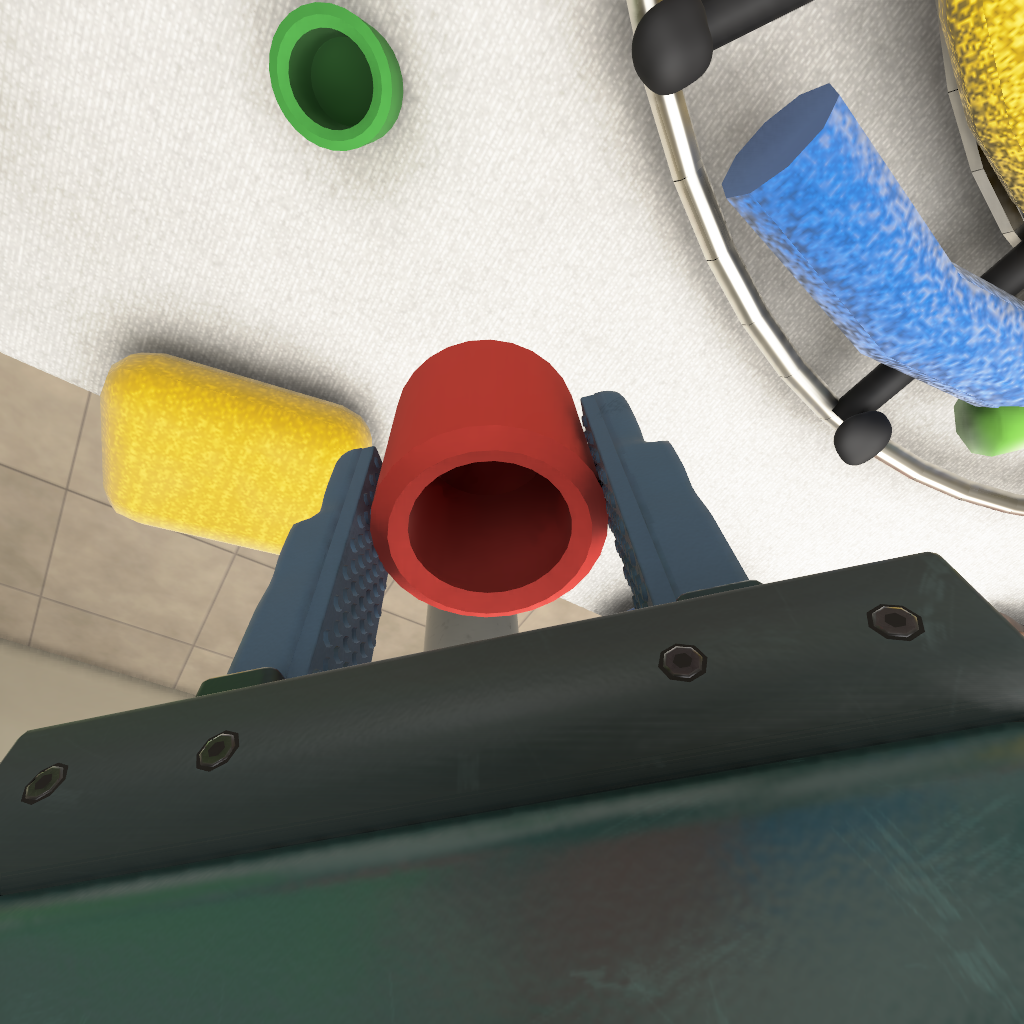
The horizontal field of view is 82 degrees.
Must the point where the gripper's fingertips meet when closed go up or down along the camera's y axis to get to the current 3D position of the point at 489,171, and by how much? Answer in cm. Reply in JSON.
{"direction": "up", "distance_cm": 17.1}

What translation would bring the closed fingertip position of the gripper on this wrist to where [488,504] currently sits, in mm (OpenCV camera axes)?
(0, 13, 17)

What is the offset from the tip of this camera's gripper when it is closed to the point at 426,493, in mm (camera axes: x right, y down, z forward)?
(-16, 10, 2)

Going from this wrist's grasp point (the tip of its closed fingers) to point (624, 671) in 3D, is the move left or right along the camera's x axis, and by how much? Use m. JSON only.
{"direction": "right", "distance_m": 0.018}

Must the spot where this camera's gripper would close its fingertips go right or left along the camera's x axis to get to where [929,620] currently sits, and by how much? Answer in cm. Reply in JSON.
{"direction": "right", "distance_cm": 4.7}

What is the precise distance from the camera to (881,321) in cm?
29.0

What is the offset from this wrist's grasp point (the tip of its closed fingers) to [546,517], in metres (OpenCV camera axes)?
(0.016, 0.016, -0.001)

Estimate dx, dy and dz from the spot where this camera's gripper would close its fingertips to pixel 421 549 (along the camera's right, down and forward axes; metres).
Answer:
(-0.014, 0.024, -0.016)

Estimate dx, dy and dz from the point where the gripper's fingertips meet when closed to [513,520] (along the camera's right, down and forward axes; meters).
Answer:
(0.007, 0.017, 0.009)

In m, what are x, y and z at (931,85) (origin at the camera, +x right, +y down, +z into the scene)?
(0.221, -0.224, 0.308)

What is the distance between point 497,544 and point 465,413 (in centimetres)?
4.5

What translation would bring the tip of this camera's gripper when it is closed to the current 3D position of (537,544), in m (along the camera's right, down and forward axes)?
(0.013, 0.023, -0.005)

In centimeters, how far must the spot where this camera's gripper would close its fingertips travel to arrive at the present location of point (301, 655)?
7.5

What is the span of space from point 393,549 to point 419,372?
0.052 m

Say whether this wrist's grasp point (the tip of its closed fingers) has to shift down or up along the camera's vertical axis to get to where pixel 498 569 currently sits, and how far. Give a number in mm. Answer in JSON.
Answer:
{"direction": "down", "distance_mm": 29}

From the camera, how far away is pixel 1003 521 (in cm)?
48.3

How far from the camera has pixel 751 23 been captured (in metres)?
0.249

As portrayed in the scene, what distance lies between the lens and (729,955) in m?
0.039

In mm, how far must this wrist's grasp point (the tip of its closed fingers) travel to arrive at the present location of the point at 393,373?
253

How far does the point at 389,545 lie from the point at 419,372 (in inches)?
2.04
